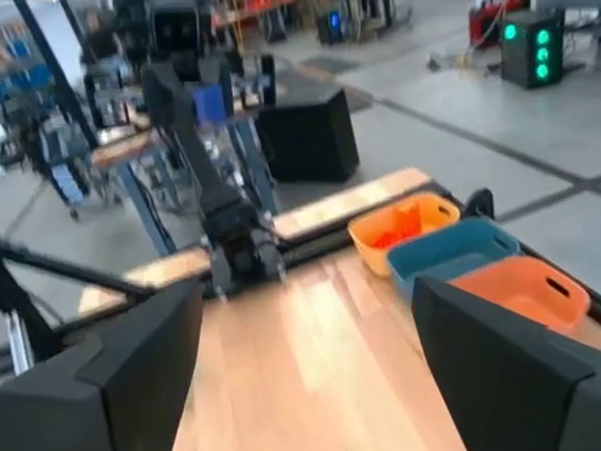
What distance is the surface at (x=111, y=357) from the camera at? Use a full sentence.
The camera is separated from the surface at (x=111, y=357) by 6.2 cm.
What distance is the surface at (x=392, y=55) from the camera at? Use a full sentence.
The camera is separated from the surface at (x=392, y=55) by 522.6 cm.
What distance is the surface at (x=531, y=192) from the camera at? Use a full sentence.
The camera is separated from the surface at (x=531, y=192) by 220.1 cm.
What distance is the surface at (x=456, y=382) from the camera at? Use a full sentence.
The camera is separated from the surface at (x=456, y=382) by 8.8 cm.
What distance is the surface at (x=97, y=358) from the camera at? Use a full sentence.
The camera is separated from the surface at (x=97, y=358) by 6.2 cm.
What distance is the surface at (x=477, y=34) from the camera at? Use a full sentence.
The camera is separated from the surface at (x=477, y=34) by 432.0 cm.
